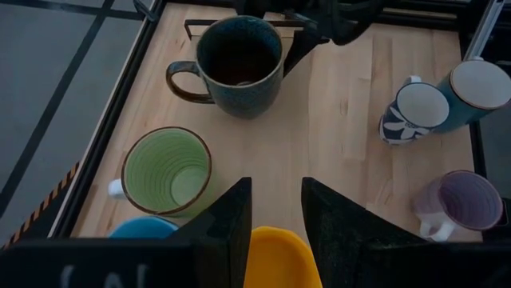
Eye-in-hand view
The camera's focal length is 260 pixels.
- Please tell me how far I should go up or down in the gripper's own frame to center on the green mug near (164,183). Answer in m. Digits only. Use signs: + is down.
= 0.080
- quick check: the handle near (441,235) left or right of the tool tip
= right
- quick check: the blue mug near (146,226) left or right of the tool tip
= left
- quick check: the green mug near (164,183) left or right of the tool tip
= left
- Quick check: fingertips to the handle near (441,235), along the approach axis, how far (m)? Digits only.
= 0.213
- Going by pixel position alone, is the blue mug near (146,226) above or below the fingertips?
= below
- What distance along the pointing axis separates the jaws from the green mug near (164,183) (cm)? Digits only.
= 15.6
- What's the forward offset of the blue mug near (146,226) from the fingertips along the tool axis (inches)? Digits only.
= 4.2
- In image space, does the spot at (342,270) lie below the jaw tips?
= yes
